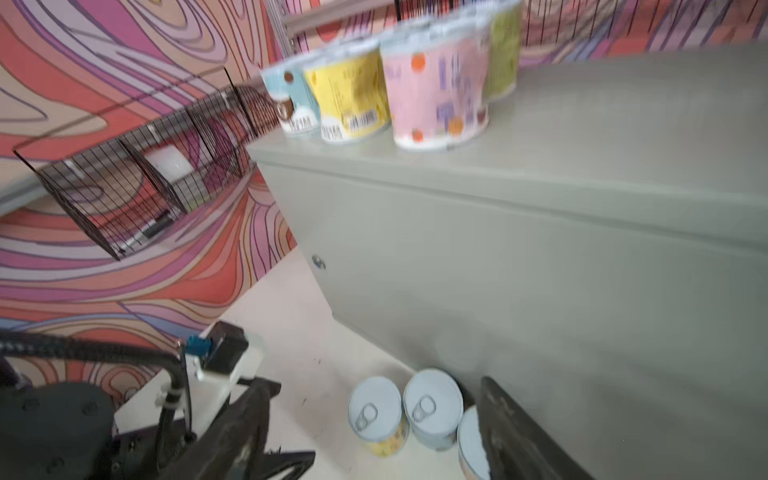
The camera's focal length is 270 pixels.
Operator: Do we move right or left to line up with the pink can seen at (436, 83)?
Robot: right
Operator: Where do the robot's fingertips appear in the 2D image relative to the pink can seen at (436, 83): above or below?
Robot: below
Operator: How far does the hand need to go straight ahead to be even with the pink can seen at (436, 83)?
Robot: 13.9 cm
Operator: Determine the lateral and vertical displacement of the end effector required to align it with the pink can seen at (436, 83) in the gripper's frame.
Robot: right: 4.7 cm and up: 9.3 cm
